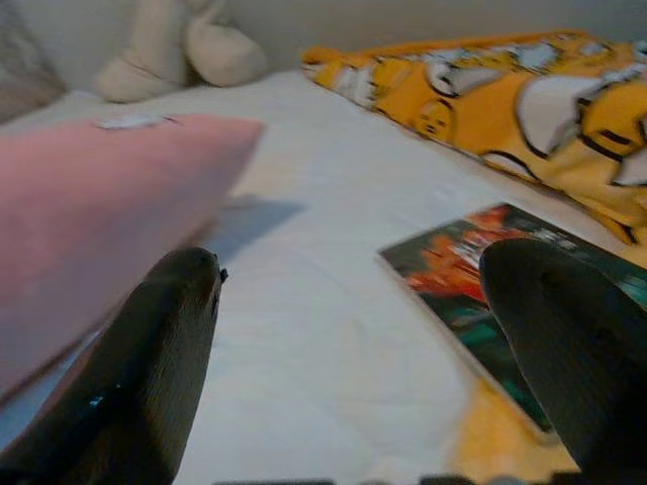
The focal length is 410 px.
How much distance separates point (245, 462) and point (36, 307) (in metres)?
0.17

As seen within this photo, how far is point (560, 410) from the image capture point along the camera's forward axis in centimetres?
7.7

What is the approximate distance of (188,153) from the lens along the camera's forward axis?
369 mm

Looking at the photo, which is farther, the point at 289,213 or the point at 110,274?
the point at 289,213

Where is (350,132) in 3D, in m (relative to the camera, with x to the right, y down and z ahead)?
(0.049, -0.183, 0.685)

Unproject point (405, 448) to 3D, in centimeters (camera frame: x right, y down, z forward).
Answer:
(4.8, 11.6, 23.3)

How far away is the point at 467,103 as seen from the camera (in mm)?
532

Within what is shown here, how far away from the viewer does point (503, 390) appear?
9.09 inches

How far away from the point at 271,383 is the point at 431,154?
40.4 centimetres

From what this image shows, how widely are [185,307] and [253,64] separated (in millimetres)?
1098

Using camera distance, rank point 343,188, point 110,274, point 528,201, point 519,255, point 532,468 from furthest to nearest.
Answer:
point 343,188 > point 528,201 > point 110,274 > point 532,468 > point 519,255

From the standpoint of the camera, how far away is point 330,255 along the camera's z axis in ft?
1.29

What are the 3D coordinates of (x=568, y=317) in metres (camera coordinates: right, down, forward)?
(0.043, 0.013, 0.072)

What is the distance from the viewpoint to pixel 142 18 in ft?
3.38

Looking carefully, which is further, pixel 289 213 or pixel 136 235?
pixel 289 213

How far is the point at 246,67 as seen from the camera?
3.430 ft

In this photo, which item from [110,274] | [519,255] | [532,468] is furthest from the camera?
[110,274]

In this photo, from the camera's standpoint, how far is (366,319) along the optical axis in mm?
310

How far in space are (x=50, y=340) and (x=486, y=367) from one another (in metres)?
0.29

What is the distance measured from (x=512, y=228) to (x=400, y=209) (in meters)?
0.12

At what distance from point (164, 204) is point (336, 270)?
0.16 m

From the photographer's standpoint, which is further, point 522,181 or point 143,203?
point 522,181

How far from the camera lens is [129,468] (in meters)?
0.06
